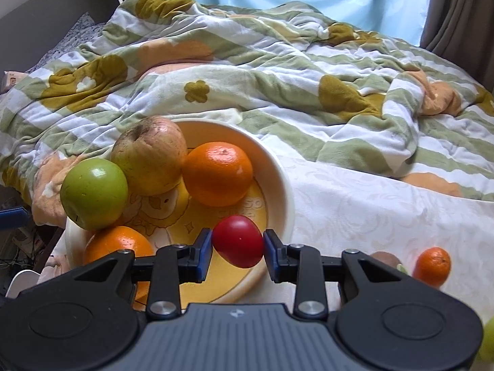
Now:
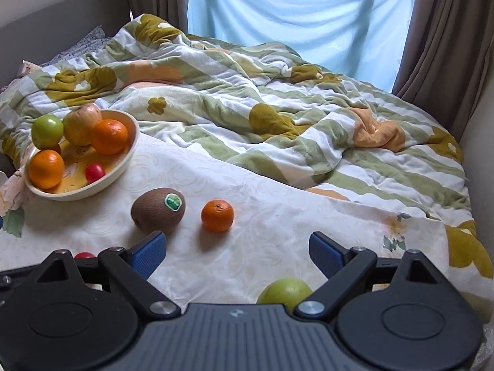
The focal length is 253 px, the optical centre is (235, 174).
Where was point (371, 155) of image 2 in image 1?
[438, 123]
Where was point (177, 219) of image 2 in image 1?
hidden
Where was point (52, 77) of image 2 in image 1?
[46, 82]
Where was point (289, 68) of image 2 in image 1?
[325, 29]
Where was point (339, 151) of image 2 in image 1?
[416, 123]
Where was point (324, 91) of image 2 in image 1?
[370, 53]
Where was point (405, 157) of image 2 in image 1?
[466, 122]
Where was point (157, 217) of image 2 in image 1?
hidden
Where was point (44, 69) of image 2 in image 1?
[33, 75]
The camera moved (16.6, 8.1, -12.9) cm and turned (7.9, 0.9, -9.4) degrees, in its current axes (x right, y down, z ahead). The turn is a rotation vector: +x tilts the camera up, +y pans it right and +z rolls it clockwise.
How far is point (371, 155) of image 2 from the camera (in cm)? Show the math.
In image 1: (438, 123)
Lens distortion: too large to triangulate
Estimated depth ≈ 67.0 cm
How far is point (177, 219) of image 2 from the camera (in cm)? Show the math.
In image 1: hidden, so can't triangulate
Estimated depth ≈ 25.8 cm
